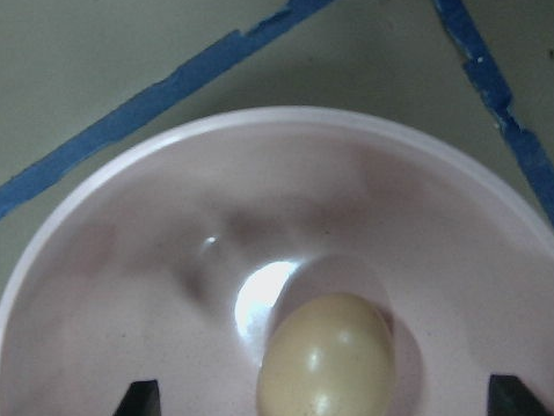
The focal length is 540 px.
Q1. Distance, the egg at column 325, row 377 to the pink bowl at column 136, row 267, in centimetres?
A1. Around 6.8 centimetres.

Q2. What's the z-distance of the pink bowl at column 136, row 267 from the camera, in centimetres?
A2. That's 17.2 centimetres.

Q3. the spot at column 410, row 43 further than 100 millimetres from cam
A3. Yes.

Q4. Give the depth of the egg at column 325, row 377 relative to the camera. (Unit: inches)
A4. 6.3 inches from the camera.

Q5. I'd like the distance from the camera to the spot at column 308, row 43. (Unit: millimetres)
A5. The camera is 178 millimetres from the spot at column 308, row 43.

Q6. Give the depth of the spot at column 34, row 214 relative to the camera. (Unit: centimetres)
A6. Looks like 19.2 centimetres.

